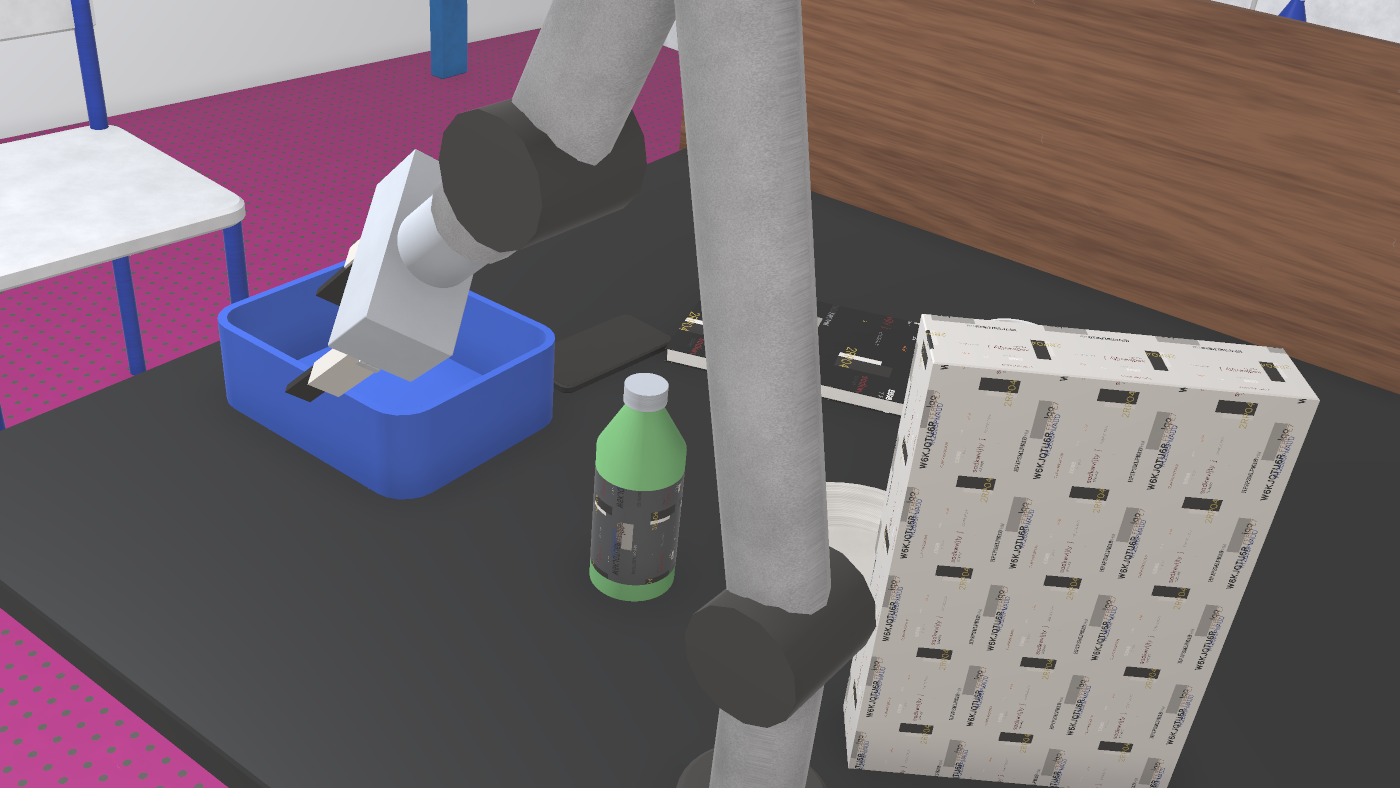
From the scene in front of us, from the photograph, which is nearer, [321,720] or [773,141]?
[773,141]

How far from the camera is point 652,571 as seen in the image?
0.93m

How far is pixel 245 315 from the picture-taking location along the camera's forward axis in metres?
1.11

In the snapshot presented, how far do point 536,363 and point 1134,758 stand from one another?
0.55 m

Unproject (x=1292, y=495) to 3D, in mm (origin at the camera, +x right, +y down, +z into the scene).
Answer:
(517, 89, 1137)

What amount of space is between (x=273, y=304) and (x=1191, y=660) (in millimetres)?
788

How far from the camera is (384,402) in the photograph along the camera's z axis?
3.708 ft

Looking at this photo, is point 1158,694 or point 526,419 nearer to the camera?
point 1158,694

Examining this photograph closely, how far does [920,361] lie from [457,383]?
1.878ft

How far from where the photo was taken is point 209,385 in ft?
3.72

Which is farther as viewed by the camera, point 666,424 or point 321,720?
point 666,424

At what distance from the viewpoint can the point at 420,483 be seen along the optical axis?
1.02 m

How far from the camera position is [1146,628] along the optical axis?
75.4cm

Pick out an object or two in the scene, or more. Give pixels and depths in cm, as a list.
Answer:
- bottle (637, 495): 89.2 cm

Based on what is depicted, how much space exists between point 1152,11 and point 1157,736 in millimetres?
806

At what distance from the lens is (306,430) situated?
1051 mm

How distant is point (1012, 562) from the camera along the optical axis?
733mm

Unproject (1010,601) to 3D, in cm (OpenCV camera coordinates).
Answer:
(17.8, 11.9, 74.7)
